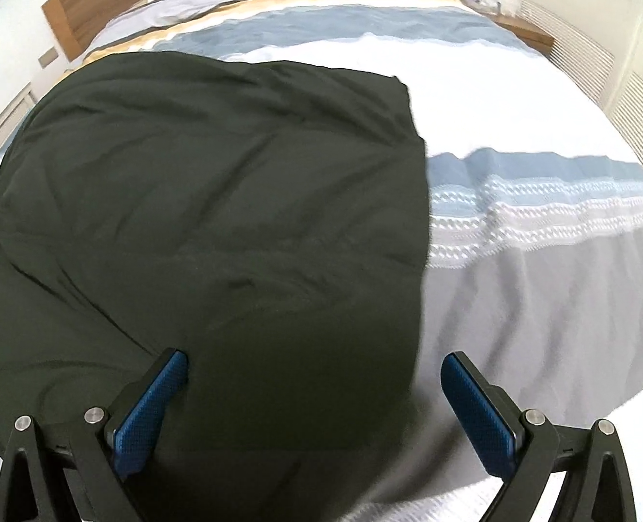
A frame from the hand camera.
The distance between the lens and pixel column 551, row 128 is 0.235 metres.
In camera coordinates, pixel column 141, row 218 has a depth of 0.136 metres.
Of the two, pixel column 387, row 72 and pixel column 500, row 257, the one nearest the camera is pixel column 500, row 257.
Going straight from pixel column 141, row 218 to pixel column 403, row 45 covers 0.425 metres.
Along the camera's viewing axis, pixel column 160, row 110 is 0.169 metres out.
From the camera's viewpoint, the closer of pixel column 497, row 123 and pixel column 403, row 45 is pixel column 497, row 123.
